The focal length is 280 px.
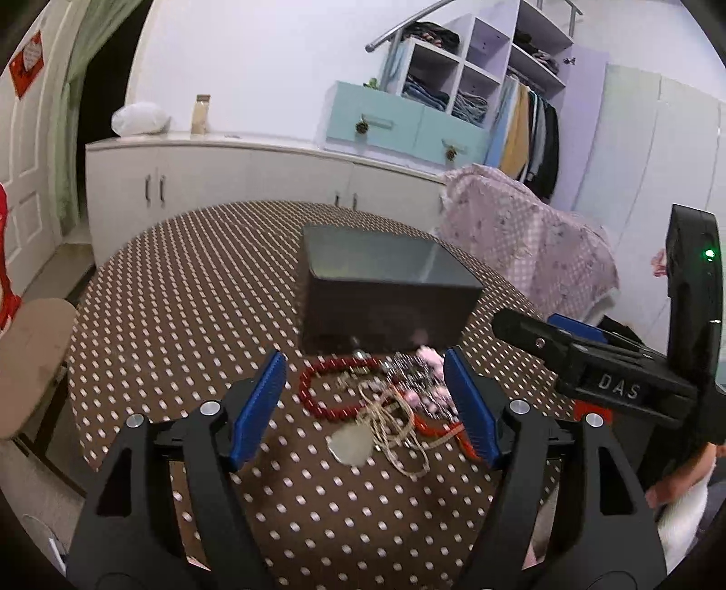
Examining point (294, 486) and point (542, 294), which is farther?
point (542, 294)

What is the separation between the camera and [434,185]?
3.538ft

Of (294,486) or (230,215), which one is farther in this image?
(230,215)

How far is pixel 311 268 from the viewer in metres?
0.172

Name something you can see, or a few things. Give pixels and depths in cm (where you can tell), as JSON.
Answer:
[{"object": "red bead bracelet", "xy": [313, 395]}, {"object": "dark open box", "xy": [386, 300], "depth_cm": 18.9}, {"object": "pale pendant", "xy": [350, 447], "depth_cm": 14.0}]

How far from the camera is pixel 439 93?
3.268 feet

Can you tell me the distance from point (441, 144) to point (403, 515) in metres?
1.248

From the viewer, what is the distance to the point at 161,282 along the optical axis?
215mm

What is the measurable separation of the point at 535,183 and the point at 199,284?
4.872 feet

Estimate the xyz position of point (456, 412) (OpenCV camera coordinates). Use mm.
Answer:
(65, 94, 175)

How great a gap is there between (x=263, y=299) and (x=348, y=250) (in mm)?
92

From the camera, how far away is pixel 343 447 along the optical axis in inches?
5.48

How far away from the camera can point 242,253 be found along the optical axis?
298 millimetres

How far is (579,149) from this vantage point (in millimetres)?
1041

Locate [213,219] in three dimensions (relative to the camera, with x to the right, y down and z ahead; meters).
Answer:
(-0.220, -0.088, 0.360)

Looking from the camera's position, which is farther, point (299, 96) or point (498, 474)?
point (299, 96)

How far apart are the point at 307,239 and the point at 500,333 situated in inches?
5.97

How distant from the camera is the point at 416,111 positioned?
98.9 centimetres
